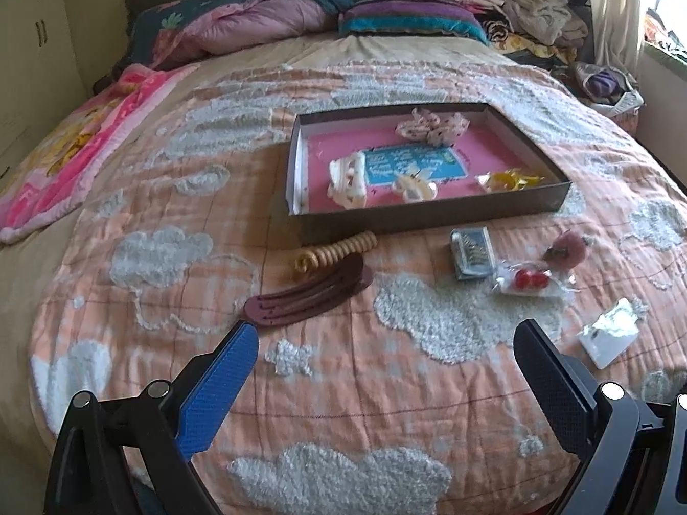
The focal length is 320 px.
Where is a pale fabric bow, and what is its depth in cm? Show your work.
Location: (432, 125)
Opposite edges: (397, 124), (466, 131)
Size in the image = √((466 - 397)² + (131 - 124)²) = 69 px
True size ≈ 8.9 cm
Distance = focal length × true size / size in the image = 320 × 8.9 / 69 = 41.3 cm
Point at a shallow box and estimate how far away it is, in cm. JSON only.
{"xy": [431, 219], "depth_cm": 29.4}
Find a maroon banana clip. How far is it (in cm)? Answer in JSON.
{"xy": [309, 299], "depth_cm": 24.5}
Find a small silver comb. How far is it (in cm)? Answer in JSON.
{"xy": [471, 252], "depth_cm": 26.3}
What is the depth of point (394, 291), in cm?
25.4
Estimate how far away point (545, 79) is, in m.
0.70
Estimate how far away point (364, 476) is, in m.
0.17
